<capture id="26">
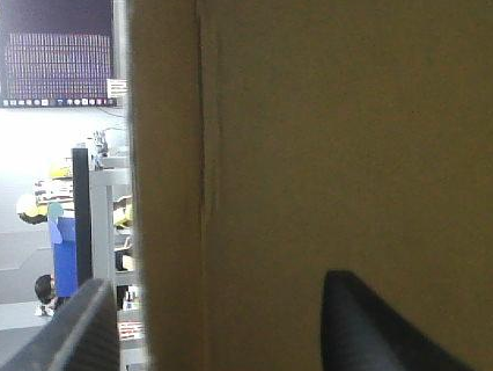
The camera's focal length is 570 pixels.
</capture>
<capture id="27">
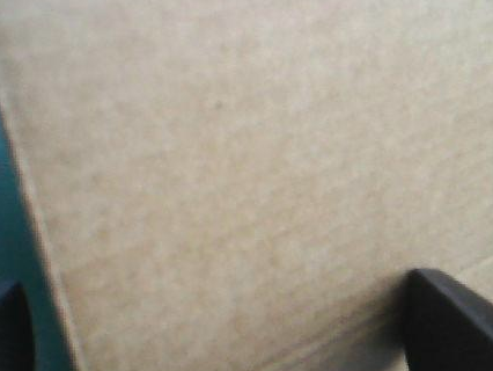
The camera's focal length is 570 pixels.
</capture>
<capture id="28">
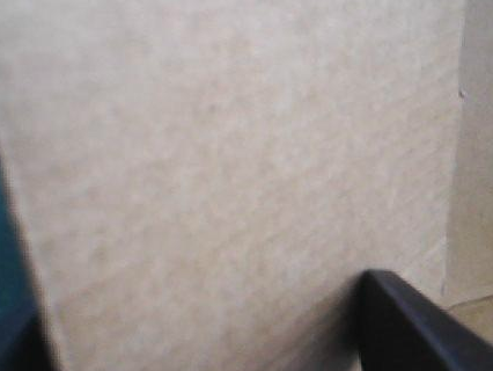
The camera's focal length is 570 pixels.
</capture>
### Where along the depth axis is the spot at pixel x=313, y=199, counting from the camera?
Maybe 0.3 feet.

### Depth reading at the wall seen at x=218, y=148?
Maybe 0.3 feet.

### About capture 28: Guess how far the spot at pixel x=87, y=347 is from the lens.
0.2 feet, roughly.

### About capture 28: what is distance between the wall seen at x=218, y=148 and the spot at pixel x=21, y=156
About 0.1 feet apart.

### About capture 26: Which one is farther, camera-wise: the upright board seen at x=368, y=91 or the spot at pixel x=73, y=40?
The farther one is the spot at pixel x=73, y=40.

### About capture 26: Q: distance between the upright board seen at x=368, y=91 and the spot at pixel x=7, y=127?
Somewhere around 13.3 feet.

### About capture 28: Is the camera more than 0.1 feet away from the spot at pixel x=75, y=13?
yes

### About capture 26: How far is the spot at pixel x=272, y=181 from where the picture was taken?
It's roughly 0.5 feet from the lens.

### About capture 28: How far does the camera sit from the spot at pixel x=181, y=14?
The camera is 0.2 feet from the spot at pixel x=181, y=14.

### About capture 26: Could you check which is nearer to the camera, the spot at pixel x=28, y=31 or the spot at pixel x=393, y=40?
Looks like the spot at pixel x=393, y=40.

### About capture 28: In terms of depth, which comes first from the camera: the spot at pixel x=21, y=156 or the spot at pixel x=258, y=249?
It looks like the spot at pixel x=21, y=156 is nearer.

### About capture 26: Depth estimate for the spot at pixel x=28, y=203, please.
Looks like 9.2 feet.

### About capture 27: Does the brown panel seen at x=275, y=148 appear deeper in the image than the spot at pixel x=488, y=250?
no

